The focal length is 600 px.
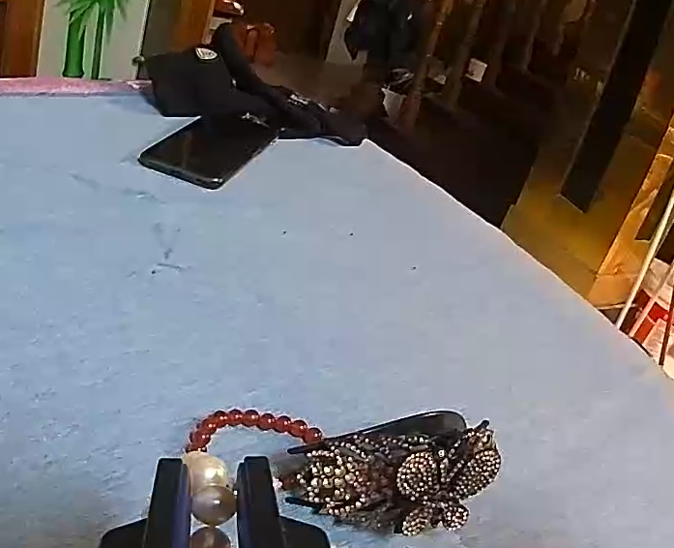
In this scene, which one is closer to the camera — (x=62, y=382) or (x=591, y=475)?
(x=62, y=382)

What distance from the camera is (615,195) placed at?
1804 mm

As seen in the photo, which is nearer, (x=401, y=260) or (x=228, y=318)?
(x=228, y=318)

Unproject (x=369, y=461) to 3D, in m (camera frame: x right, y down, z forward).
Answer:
(0.015, 0.075, 0.232)

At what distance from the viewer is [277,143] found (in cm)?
60.1

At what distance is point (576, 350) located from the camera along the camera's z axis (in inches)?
17.15

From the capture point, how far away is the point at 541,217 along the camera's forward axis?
2.049 m

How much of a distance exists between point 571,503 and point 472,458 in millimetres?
108

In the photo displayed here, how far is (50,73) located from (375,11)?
2186mm

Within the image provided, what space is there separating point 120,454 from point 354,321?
0.178 meters

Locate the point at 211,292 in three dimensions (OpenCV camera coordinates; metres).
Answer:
(-0.074, 0.011, 0.346)

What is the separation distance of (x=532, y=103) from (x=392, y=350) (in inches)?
114.84

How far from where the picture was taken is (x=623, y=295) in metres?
1.996

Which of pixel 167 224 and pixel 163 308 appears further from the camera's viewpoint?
pixel 167 224

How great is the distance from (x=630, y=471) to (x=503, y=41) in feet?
10.701

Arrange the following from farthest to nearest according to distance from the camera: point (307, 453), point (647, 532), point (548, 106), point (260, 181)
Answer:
point (548, 106), point (260, 181), point (647, 532), point (307, 453)

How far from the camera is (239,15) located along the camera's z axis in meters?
4.148

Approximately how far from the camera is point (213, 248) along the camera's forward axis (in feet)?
1.272

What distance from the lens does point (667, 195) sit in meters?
1.802

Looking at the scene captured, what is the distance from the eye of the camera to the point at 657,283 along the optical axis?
79.55 inches

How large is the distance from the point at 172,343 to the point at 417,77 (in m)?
2.929

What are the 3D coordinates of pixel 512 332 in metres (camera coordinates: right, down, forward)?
(0.130, 0.041, 0.424)

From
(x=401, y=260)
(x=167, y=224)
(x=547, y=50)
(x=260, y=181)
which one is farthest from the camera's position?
(x=547, y=50)
